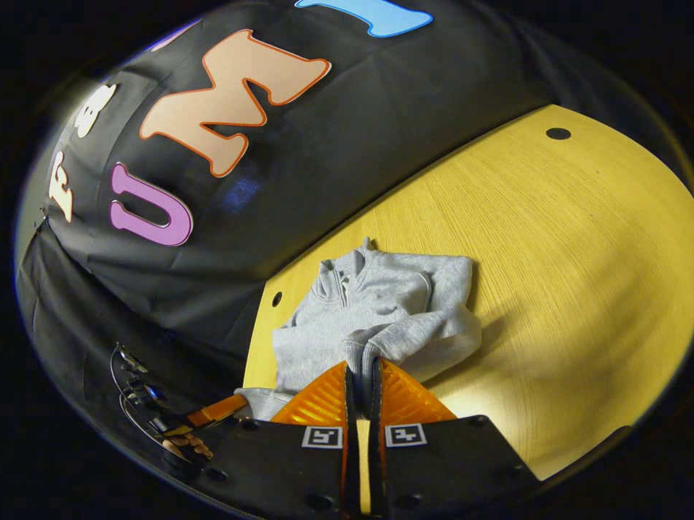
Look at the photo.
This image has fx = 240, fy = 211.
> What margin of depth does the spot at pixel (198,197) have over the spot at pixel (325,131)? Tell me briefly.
It's 7.6cm farther away.
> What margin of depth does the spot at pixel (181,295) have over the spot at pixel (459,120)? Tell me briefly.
It's 26.8cm farther away.
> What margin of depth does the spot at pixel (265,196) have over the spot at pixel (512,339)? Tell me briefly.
It's 29.0cm farther away.
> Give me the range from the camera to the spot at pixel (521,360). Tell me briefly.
I'd say 16.9cm.
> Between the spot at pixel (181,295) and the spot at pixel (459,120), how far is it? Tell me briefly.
About 92.7cm, straight-line.
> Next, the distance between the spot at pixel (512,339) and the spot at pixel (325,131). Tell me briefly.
Best guess: 46.9cm.
